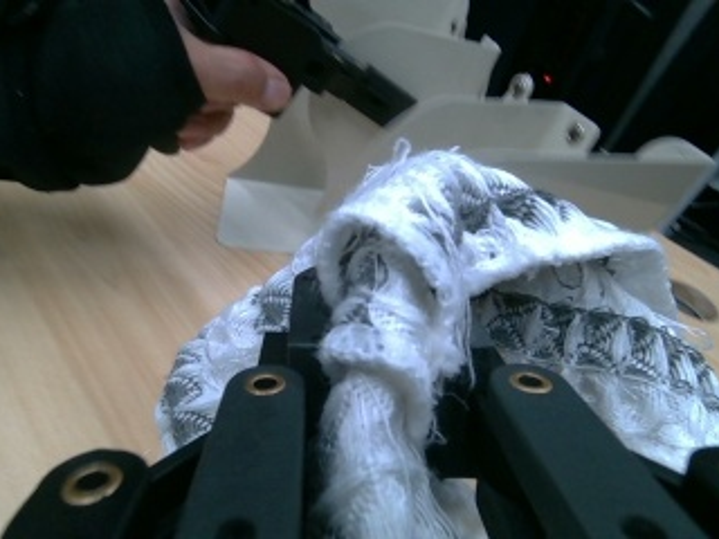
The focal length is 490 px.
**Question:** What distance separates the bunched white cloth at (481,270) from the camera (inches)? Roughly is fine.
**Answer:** ~3 inches

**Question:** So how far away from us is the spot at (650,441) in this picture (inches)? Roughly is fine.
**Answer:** ~4 inches

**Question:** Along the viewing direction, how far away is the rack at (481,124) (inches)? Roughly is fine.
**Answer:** ~12 inches

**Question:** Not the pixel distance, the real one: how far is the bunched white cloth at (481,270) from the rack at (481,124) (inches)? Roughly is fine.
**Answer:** ~10 inches

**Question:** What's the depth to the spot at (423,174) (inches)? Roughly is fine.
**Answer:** ~3 inches

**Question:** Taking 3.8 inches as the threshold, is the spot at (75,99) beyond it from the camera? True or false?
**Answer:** true

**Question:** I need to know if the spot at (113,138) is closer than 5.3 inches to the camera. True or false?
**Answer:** false

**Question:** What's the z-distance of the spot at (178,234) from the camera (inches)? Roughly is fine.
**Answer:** ~13 inches

